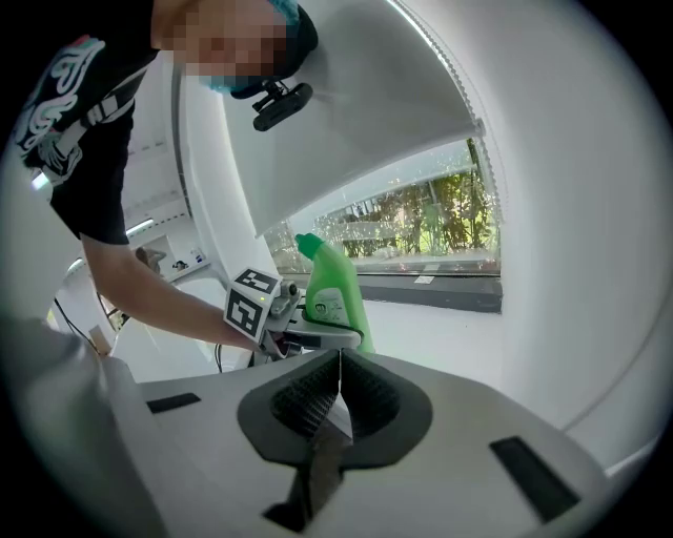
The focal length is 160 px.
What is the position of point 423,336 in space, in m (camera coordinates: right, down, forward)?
(0.171, 0.134, 0.281)

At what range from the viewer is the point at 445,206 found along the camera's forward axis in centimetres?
40.3

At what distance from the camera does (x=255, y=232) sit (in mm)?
712

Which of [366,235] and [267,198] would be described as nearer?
[267,198]

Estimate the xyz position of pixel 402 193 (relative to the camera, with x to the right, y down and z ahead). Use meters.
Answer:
(0.216, -0.255, 0.482)

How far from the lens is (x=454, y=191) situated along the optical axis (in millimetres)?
367

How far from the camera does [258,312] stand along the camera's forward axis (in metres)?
0.184

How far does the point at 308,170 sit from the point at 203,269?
5.152 feet

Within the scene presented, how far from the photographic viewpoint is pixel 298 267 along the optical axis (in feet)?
3.319

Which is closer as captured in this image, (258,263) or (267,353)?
(267,353)

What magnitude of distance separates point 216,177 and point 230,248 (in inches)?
13.65

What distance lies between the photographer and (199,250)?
53.54 inches

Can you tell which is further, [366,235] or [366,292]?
[366,235]

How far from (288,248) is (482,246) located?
101.0 cm

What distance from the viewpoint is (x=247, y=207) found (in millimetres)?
650

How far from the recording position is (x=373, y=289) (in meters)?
0.454

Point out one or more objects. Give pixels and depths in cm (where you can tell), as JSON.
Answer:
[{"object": "window", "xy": [421, 227]}, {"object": "small label", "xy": [326, 308], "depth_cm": 20.6}]

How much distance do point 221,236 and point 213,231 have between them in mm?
42
